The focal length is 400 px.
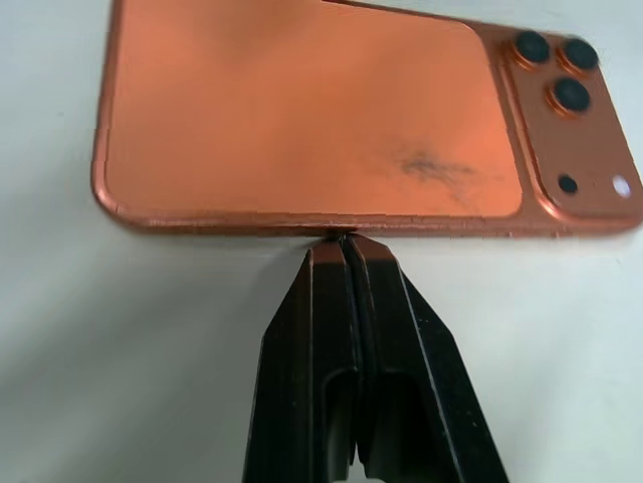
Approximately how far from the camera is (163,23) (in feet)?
0.321

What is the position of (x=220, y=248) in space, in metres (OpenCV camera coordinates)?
(-0.023, 0.002, 0.094)

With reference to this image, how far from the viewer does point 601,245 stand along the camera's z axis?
120mm

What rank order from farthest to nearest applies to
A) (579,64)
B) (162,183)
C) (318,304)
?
(579,64)
(162,183)
(318,304)

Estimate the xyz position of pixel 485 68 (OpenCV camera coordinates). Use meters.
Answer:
(0.052, -0.052, 0.120)

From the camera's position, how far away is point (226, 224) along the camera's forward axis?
0.300 feet

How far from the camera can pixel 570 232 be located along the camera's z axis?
11.4 cm

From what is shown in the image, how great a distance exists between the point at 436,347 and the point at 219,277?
5.3 cm

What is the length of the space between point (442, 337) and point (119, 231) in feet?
0.245

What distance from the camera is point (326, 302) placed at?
0.215ft

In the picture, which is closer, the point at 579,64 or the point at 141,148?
the point at 141,148

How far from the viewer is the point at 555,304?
113mm

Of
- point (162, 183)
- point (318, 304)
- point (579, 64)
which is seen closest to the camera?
point (318, 304)

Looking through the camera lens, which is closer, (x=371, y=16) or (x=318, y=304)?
(x=318, y=304)

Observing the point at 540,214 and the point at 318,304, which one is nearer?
the point at 318,304

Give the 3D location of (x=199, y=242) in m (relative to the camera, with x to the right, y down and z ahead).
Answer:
(-0.028, 0.000, 0.094)

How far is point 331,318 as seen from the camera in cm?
6.3

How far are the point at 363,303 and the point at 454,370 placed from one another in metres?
0.017

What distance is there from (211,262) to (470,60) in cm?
9.7

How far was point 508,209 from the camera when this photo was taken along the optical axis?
108 mm

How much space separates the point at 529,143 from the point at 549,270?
0.123 ft

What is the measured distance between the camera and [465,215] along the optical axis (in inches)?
4.13

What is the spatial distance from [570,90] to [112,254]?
0.139 metres
